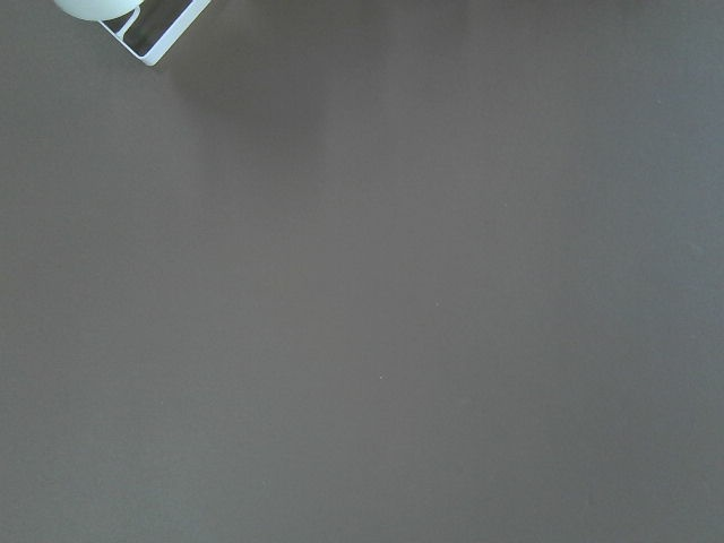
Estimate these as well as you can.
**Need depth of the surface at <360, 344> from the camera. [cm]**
Approx. 36.7 cm.

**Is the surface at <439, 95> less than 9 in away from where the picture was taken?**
No.

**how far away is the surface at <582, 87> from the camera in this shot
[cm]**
Approx. 35.3 cm.

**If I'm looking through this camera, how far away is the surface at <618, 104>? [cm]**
Approx. 35.2 cm.

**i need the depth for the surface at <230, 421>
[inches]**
Approx. 14.7 in.

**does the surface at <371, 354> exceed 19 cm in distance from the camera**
Yes.

